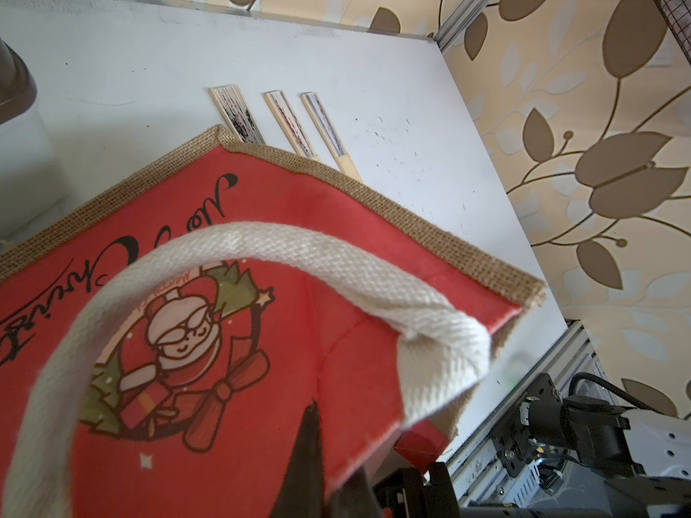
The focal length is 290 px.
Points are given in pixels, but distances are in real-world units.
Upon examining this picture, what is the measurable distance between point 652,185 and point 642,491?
0.551 meters

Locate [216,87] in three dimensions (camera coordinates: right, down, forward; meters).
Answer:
(-0.178, -0.219, 0.384)

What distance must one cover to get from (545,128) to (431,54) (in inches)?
11.82

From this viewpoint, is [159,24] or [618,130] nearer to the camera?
[159,24]

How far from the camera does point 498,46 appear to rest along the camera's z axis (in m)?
0.684

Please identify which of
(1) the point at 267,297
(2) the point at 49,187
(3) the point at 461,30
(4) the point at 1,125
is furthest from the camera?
(3) the point at 461,30

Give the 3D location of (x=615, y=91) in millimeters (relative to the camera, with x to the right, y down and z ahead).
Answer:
(492, -288, 563)

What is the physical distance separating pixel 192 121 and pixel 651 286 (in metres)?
0.842

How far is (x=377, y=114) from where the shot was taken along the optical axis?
21.21 inches

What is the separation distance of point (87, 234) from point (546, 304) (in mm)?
775

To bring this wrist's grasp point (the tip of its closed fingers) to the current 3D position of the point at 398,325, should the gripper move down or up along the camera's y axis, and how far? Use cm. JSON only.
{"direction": "up", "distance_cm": 3.3}

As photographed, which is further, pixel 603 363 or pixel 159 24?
pixel 603 363

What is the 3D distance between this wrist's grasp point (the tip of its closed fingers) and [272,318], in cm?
4.7

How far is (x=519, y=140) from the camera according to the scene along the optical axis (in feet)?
2.293

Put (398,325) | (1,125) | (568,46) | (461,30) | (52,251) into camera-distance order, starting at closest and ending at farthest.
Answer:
(398,325), (1,125), (52,251), (568,46), (461,30)

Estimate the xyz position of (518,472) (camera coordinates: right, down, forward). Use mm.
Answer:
(268, 313, 471)

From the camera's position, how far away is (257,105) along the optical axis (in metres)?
0.412

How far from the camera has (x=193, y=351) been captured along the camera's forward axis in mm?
125

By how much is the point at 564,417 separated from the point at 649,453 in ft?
0.289

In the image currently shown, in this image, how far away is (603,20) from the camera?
552mm

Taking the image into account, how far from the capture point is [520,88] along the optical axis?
67.3 cm

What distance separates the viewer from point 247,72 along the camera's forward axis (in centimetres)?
41.8

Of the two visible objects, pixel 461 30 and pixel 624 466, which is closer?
pixel 624 466

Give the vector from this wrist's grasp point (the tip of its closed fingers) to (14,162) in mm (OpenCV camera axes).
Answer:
(-221, -112, 88)

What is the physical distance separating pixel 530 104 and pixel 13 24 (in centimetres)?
85.2

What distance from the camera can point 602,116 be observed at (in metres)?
0.584

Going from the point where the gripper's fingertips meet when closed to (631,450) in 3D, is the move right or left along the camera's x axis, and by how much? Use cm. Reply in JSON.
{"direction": "right", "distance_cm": 35.7}
